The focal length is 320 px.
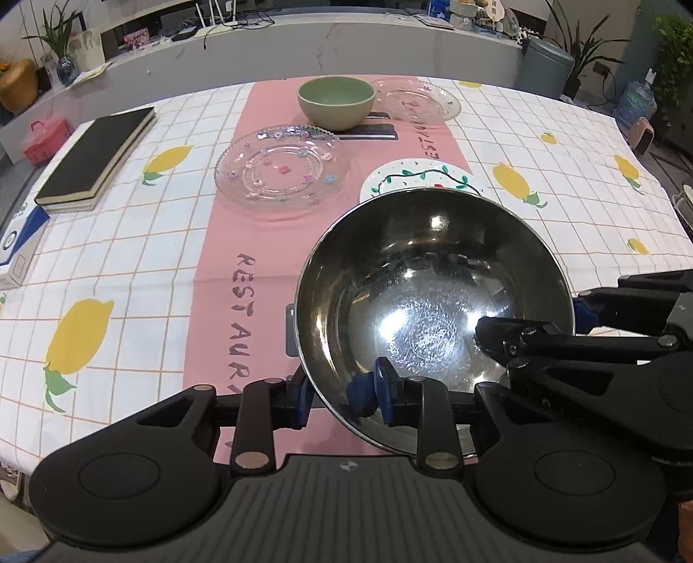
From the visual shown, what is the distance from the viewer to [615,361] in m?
0.07

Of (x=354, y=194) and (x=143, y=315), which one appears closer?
(x=143, y=315)

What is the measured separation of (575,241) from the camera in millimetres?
315

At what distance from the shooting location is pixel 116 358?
8.98 inches

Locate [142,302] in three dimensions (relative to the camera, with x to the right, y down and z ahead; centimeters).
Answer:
(-19.2, 1.2, 25.6)

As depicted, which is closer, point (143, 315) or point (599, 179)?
point (143, 315)

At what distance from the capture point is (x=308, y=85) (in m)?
0.37

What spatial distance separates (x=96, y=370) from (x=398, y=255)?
27.5cm

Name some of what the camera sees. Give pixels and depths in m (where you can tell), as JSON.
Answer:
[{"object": "white painted plate", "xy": [415, 176], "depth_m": 0.338}, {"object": "shiny steel bowl", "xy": [432, 269], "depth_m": 0.179}, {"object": "green bowl", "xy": [336, 102]}, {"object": "large glass plate", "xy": [282, 169]}, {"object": "small glass plate", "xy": [417, 102]}]

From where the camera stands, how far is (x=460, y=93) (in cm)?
48.1

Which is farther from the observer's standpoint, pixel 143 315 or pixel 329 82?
pixel 329 82

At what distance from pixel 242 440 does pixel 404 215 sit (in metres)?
0.14

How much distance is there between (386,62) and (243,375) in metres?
1.55

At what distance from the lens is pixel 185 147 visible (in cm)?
37.4

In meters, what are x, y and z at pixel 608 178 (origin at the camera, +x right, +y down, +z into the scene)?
(0.443, -0.190, 0.397)

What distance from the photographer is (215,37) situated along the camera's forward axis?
1026mm

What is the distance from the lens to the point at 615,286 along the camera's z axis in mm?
286

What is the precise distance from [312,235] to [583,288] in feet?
0.95
